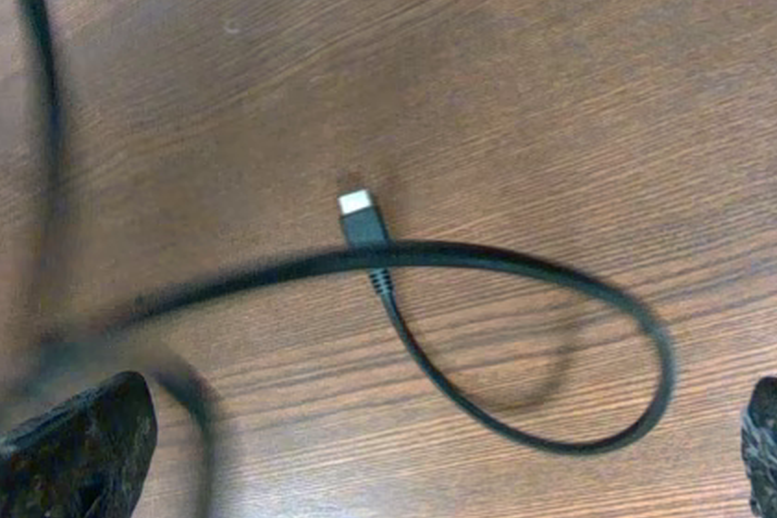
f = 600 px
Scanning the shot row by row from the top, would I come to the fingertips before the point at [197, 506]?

yes

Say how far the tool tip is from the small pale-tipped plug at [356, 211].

0.224 m

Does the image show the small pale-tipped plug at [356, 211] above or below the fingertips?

above

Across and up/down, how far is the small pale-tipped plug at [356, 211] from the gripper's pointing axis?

left 0.050 m, down 0.064 m

